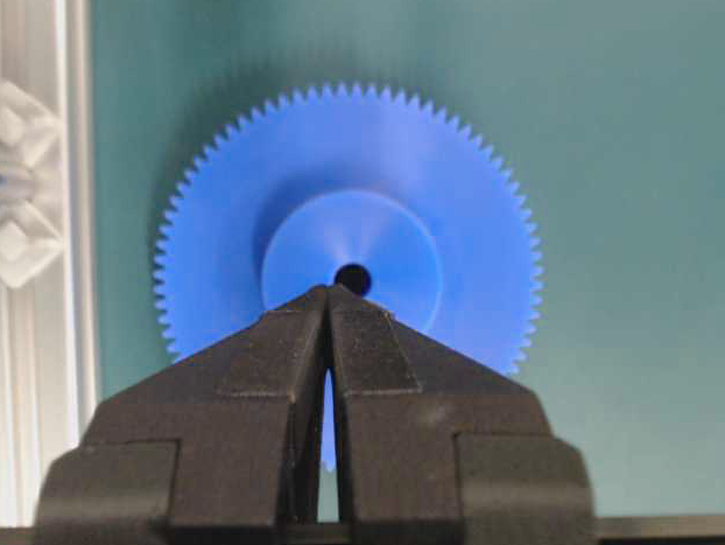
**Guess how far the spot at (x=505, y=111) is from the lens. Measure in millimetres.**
263 mm

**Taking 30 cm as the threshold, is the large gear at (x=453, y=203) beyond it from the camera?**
no

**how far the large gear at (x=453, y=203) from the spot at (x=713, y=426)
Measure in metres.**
0.129 m

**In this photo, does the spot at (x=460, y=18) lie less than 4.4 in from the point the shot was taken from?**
no

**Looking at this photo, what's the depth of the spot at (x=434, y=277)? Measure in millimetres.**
243 mm

